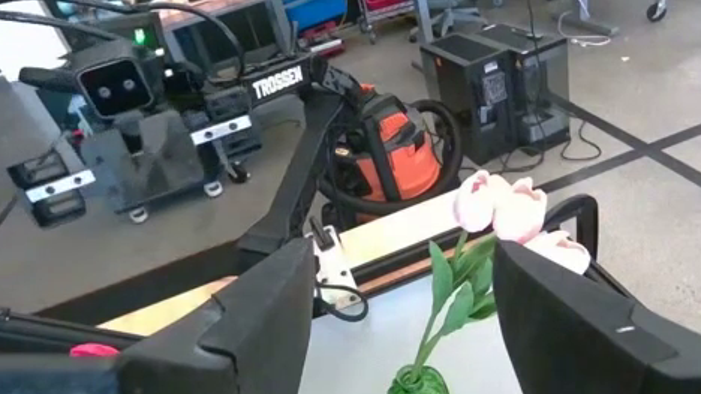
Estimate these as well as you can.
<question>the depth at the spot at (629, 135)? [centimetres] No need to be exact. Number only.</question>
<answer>224</answer>
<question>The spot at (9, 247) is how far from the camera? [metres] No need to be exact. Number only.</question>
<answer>2.86</answer>
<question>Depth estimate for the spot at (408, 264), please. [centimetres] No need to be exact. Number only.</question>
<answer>71</answer>
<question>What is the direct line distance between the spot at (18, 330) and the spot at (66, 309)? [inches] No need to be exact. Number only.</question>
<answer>77</answer>
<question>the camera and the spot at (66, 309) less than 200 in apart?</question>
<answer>yep</answer>
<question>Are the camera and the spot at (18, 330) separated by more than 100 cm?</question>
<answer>nope</answer>
